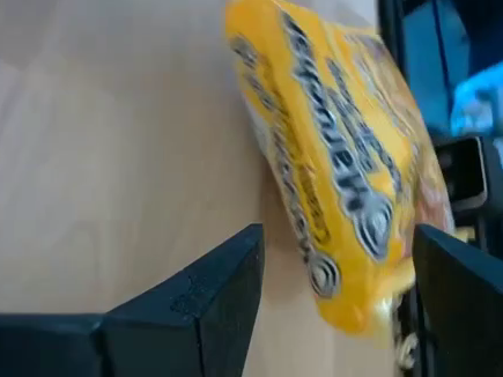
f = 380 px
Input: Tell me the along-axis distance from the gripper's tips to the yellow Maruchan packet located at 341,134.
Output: 0.038 m
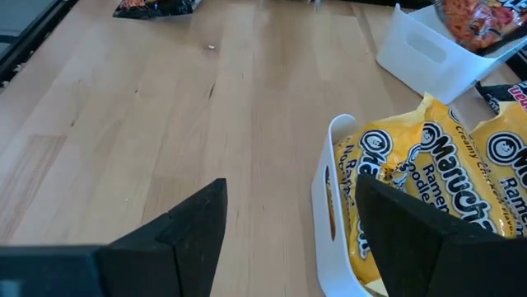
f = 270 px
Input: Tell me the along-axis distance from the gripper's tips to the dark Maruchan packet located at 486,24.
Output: 0.250 m
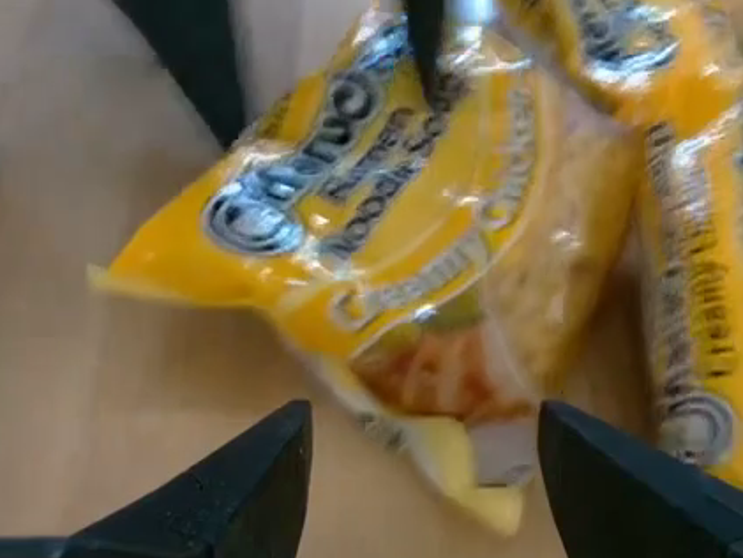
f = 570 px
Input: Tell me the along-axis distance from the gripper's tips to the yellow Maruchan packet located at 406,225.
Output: 0.044 m
